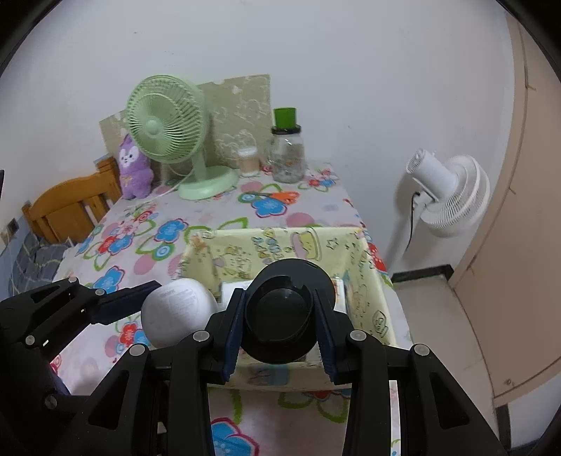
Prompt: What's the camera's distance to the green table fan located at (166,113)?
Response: From the viewpoint of this photo, the green table fan located at (166,113) is 327mm away.

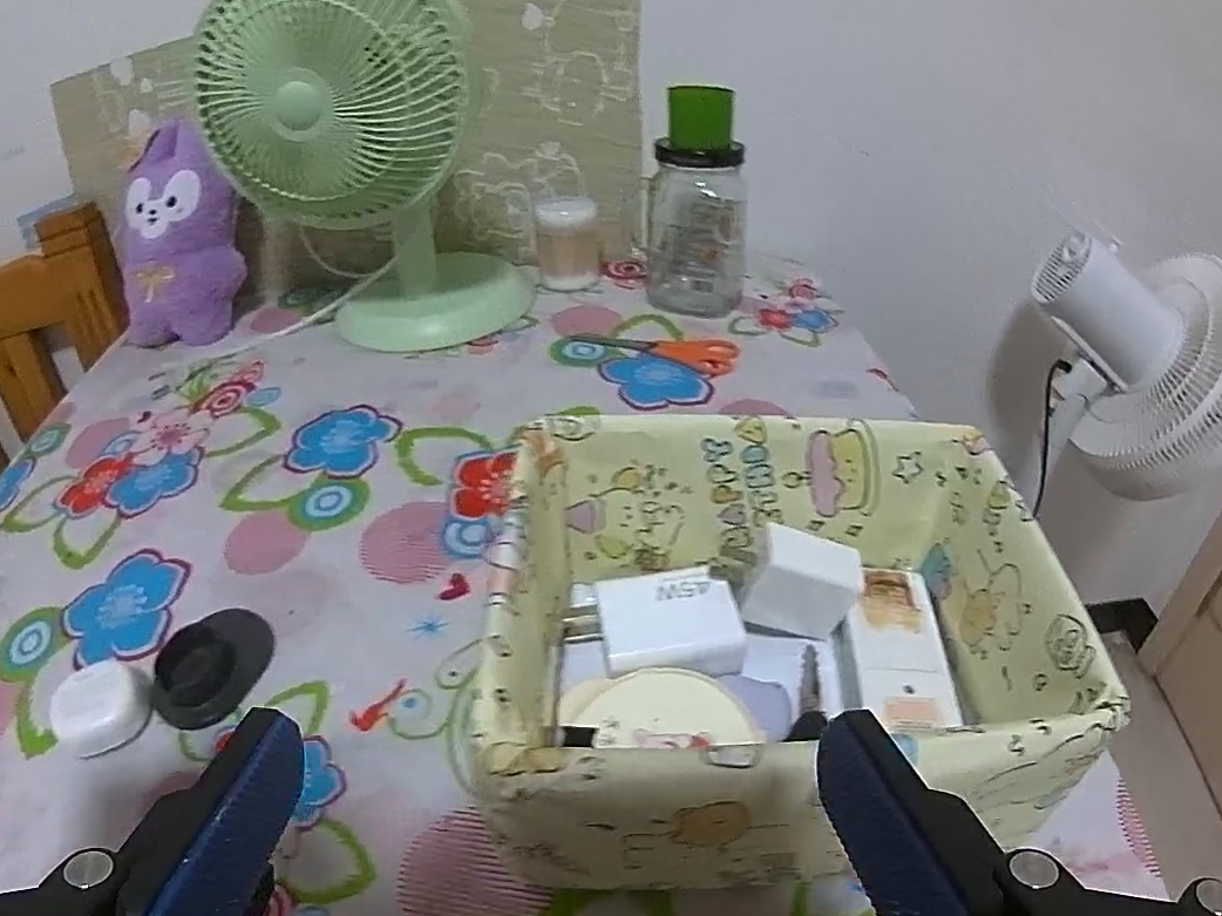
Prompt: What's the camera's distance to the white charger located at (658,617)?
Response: From the viewpoint of this photo, the white charger located at (658,617) is 287mm away.

